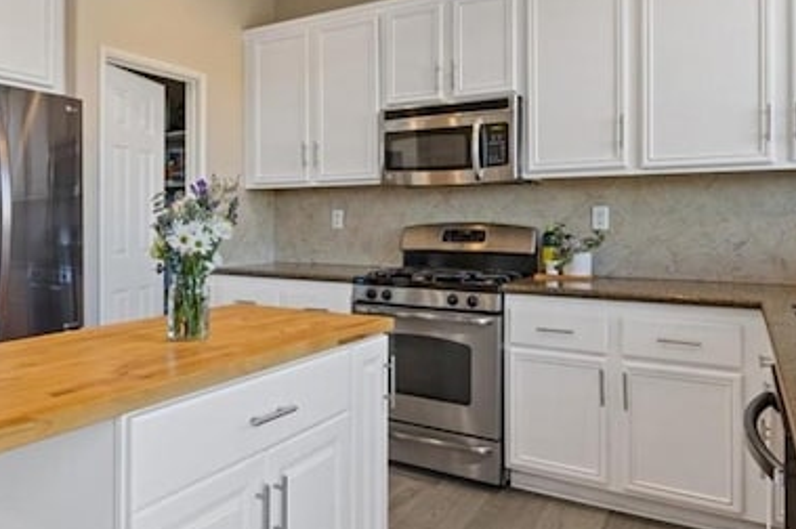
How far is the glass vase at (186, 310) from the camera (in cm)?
170.1
